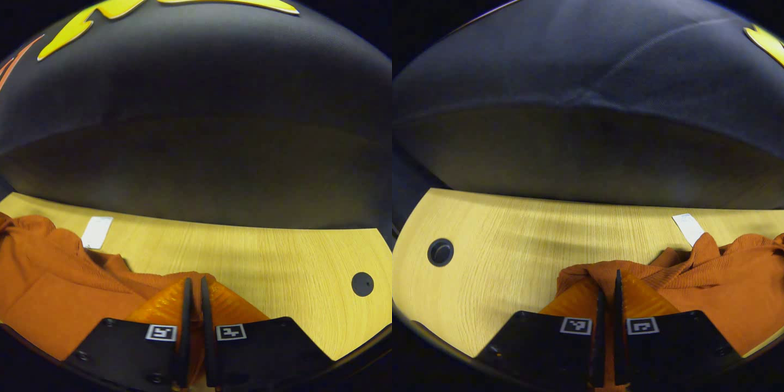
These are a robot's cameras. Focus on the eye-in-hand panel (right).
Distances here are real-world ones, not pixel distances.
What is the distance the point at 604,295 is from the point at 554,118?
17.6 cm

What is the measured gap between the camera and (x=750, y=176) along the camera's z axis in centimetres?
19.4

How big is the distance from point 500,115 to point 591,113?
98mm

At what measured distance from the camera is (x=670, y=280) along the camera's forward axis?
0.507 feet

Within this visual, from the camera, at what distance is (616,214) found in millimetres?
281

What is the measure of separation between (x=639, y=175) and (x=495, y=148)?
0.624ft

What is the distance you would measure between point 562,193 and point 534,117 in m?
0.139

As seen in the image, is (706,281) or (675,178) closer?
(706,281)

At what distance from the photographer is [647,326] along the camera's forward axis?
0.053 m

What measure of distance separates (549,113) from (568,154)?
0.198ft

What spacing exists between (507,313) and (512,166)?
0.209 m

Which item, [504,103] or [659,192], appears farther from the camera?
[659,192]

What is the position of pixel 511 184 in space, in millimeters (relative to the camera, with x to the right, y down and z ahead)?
(-118, -20, 249)

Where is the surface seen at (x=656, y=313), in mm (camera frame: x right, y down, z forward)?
(34, 73, 69)

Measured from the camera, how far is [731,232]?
0.824 feet

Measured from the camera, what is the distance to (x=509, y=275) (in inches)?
7.28

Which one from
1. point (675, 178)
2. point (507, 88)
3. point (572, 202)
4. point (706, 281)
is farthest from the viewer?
point (572, 202)

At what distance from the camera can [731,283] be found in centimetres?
15.4

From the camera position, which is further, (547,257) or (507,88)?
(547,257)

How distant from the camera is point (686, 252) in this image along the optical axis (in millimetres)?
223

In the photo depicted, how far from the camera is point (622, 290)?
9.9 centimetres

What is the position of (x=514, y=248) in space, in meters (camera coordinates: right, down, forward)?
(-0.105, 0.082, 0.218)

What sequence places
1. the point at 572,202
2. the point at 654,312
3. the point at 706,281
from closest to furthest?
the point at 654,312 → the point at 706,281 → the point at 572,202
